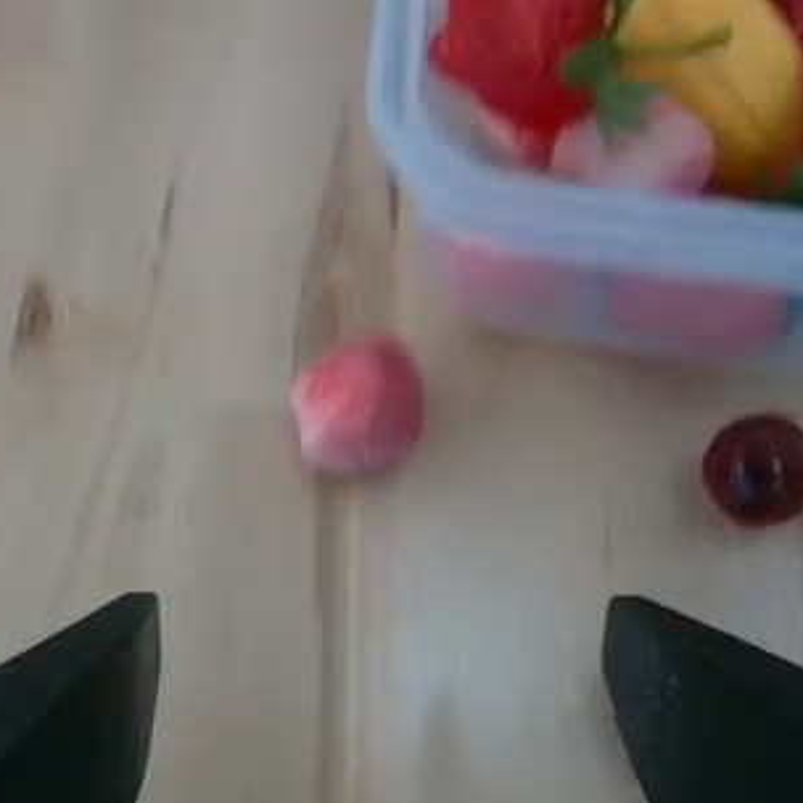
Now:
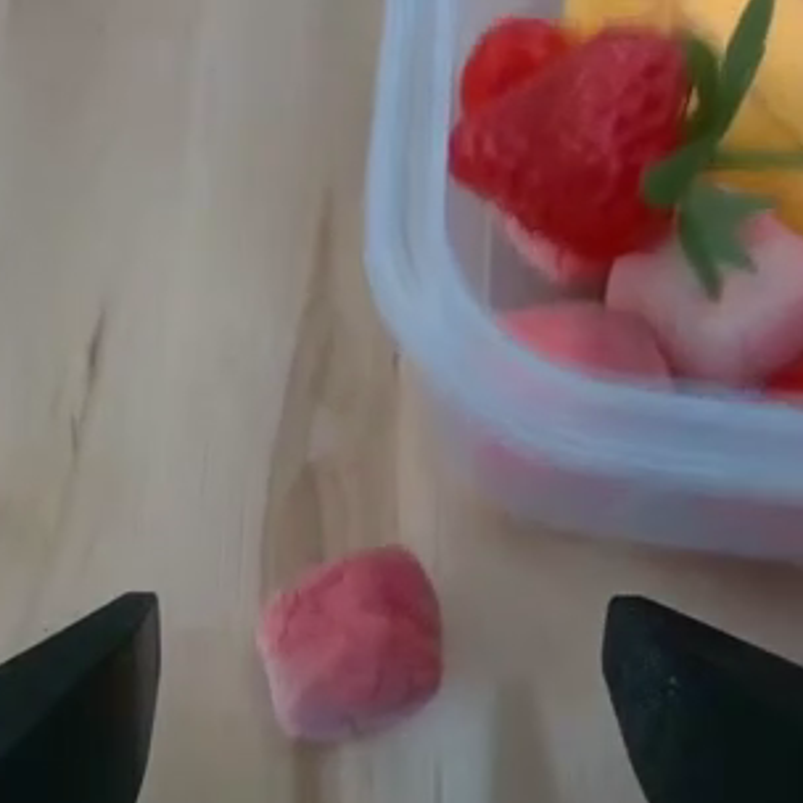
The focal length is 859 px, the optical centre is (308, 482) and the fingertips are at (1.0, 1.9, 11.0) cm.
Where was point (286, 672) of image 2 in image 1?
[312, 416]
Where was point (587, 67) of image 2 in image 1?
out of view
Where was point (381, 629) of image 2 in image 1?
[379, 380]
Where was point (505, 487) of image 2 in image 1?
[475, 302]
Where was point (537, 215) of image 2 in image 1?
[492, 95]
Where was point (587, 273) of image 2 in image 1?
[537, 145]
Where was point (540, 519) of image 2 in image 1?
[502, 329]
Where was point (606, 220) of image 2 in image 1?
[538, 96]
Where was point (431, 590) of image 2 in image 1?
[418, 371]
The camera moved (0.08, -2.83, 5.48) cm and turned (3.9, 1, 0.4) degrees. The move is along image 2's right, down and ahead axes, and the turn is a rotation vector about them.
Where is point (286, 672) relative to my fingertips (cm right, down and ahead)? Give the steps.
In image 1: (312, 416)
Lens distortion: small
Corrected for the turn = (312, 416) rotated by (-3.9, -1, -0.4) degrees = (297, 475)
Shift in y = 475 - 672 = -197 px
Pixels from centre = 475 - 482 = -7 px
Depth = (focal length * move down - pixels from centre * move ahead) / shift = (859 * (-2.83) - (-7) * 5.48) / (-197) = (-2430.97 - (-38.36)) / (-197) = -2392.61 / (-197) = 12.1 cm
Right of the camera = (x - centre x) * depth / focal length = (286 - 308) * 12.1 / 859 = -0.3 cm
Down from the camera = (y - centre y) * depth / focal length = (672 - 482) * 12.1 / 859 = 2.7 cm
Offset = (right, down, depth) - fingertips = (-0.3, 2.7, 12.1) - (1.0, 1.9, 11.0) = (-1.3, 0.8, 1.1) cm
Between the fingers? maybe
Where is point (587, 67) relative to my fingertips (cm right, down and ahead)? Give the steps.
In image 1: out of view, so can't triangulate
Estimated depth ~ 11.5 cm
Right of the camera = (x - centre x) * depth / focal length = (587 - 308) * 11.5 / 859 = 3.7 cm
Down from the camera = (y - centre y) * depth / focal length = (67 - 482) * 11.5 / 859 = -5.6 cm
Offset = (right, down, depth) - fingertips = (3.7, -5.6, 11.5) - (1.0, 1.9, 11.0) = (2.7, -7.5, 0.5) cm
Between the fingers? no
